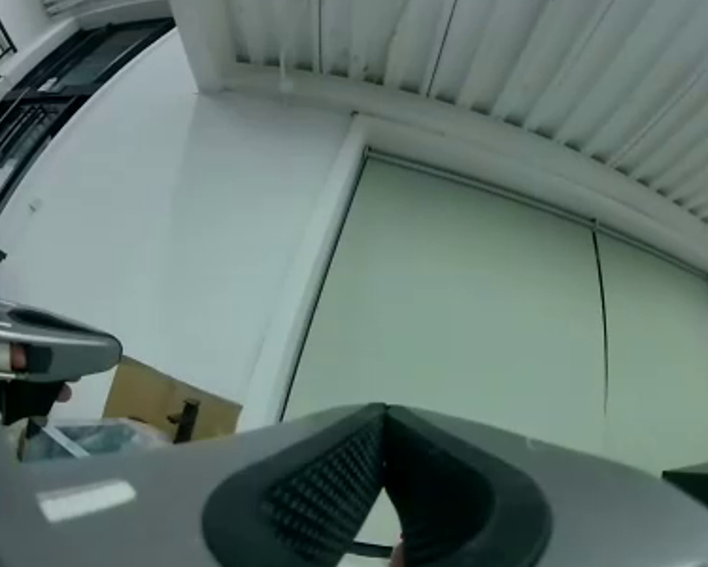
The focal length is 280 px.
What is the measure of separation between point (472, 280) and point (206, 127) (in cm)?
186.0

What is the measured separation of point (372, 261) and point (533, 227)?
107.7cm

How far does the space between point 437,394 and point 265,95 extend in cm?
207.8

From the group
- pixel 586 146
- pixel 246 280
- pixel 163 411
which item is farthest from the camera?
pixel 586 146

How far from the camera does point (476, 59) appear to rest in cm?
121.4

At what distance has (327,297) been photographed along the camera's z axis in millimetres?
1412

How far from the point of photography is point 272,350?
3.634 ft

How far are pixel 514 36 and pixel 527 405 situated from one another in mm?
1926

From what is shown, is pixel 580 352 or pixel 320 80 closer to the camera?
pixel 580 352

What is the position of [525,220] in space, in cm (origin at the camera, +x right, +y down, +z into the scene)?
(110.2, -40.4, 160.3)

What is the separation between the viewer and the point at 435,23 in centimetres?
112.4

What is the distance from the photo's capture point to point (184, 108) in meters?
1.643

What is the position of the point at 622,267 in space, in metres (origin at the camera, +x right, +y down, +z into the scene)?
(1.874, -0.091, 1.492)

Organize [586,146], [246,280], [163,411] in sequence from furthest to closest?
[586,146], [246,280], [163,411]

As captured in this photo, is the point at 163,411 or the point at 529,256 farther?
the point at 529,256

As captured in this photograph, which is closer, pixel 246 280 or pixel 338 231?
pixel 246 280

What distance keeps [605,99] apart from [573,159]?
456mm

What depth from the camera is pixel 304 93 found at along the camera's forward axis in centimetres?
158.0

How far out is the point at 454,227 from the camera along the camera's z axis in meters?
1.569

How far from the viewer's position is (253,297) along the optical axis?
1.221 meters

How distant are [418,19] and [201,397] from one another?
204.5 centimetres

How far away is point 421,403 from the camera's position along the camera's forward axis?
1.232m

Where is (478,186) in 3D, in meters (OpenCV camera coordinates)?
(0.801, -0.631, 1.665)
